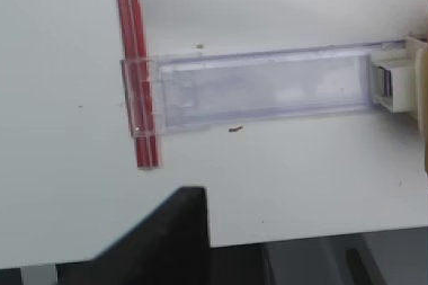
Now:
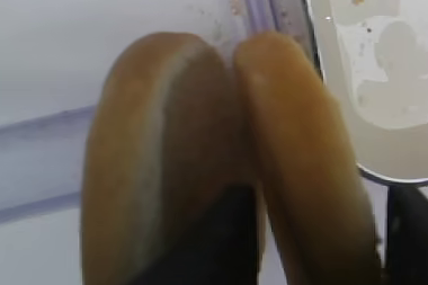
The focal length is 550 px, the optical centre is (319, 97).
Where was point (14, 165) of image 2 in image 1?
[288, 79]
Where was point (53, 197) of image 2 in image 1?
[306, 108]
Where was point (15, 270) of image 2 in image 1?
[262, 162]
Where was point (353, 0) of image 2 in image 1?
out of view
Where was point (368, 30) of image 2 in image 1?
out of view
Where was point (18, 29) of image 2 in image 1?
out of view
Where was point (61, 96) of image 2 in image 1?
[333, 34]
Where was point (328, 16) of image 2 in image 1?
out of view
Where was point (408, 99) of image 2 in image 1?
out of view
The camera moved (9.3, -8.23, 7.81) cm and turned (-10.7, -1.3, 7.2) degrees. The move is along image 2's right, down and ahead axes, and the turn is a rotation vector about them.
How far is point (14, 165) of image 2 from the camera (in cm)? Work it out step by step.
In image 1: (288, 79)
Lens distortion: small
Without the rotation = (288, 79) rotated by (10.7, 1.3, -7.2) degrees = (291, -22)
Disparity in x = 291 - 14 = 277 px
Pixels from centre = 291 - 319 = -28 px
Depth = (focal length * move right - pixels from centre * move ahead) / disparity = (550 * 9.3 - (-28) * 7.81) / 277 = (5115 - (-218.68)) / 277 = 5333.68 / 277 = 19.3 cm
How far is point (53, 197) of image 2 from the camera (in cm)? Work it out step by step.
In image 1: (306, 108)
Lens distortion: small
Without the rotation = (306, 108) rotated by (10.7, 1.3, -7.2) degrees = (313, 5)
Disparity in x = 313 - 53 = 260 px
Pixels from centre = 313 - 319 = -6 px
Depth = (focal length * move right - pixels from centre * move ahead) / disparity = (550 * 9.3 - (-6) * 7.81) / 260 = (5115 - (-46.86)) / 260 = 5161.86 / 260 = 19.9 cm
